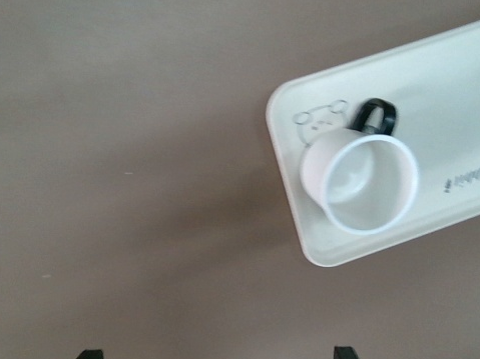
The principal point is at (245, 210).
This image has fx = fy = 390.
hey, could you tell me where the cup is compared to the gripper's fingertips? i'd like x, y, z in inches, with the camera's axes being x right, y down, z forward. Answer: (5.5, -4.0, 11.1)
Along the camera's axes (x right, y down, z forward), how many inches is the black loop handle from the gripper's fingertips in x, in y, and in z? Make each value positive if it lies on that axis's positive side of the fingertips. Answer: (6.3, -6.1, 9.5)
